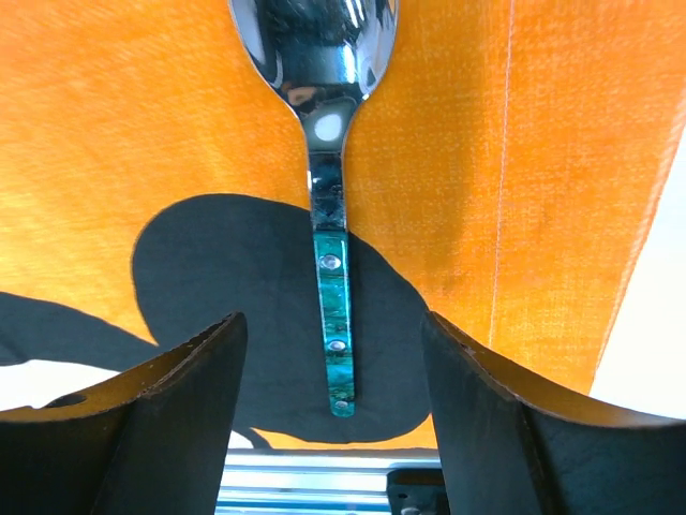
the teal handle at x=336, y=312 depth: 16.8 cm.
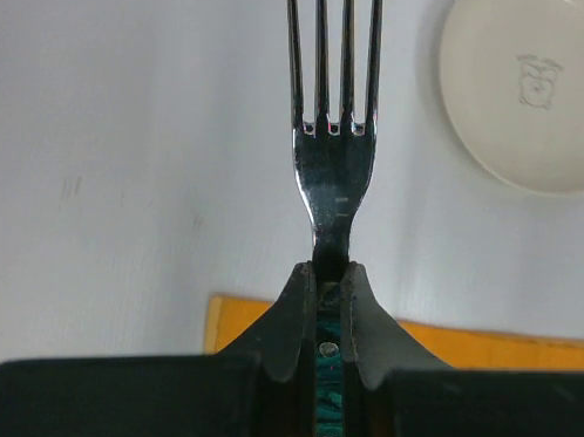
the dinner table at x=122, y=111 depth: 34.7 cm.
